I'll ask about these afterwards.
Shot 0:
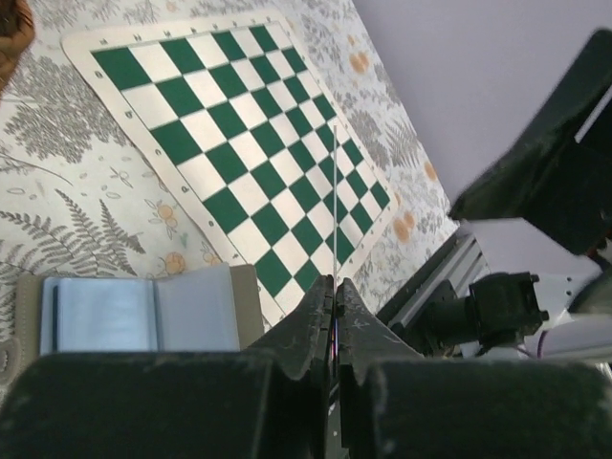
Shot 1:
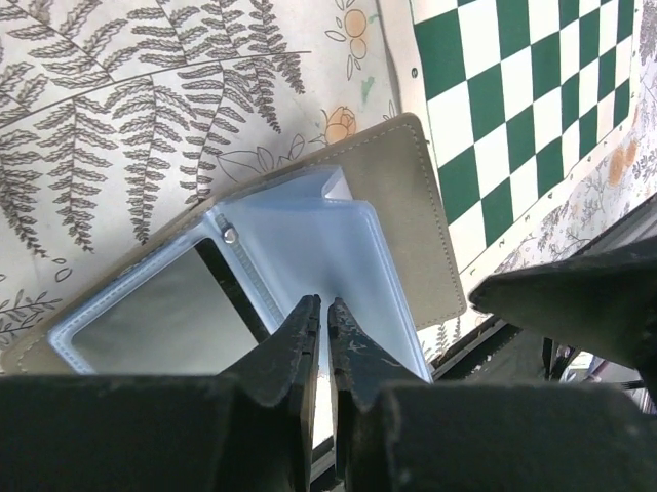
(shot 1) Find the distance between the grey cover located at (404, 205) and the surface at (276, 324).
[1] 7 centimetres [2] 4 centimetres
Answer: [1]
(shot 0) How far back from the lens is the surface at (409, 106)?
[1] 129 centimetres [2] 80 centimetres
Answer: [2]
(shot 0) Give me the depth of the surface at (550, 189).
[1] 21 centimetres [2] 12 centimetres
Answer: [1]
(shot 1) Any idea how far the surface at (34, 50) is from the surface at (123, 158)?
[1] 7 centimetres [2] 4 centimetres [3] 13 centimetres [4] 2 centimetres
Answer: [2]
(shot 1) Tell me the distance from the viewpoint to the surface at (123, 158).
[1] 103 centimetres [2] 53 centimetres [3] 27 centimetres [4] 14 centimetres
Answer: [4]
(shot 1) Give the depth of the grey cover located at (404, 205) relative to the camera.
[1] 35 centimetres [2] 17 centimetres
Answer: [2]
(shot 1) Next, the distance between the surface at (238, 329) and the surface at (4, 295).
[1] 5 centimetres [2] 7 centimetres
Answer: [2]
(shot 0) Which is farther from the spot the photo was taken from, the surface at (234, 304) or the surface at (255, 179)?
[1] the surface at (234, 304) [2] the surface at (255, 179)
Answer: [2]
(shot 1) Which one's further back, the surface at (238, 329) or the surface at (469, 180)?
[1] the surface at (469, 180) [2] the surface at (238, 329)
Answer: [1]
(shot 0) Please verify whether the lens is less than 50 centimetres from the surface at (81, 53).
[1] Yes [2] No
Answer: [1]
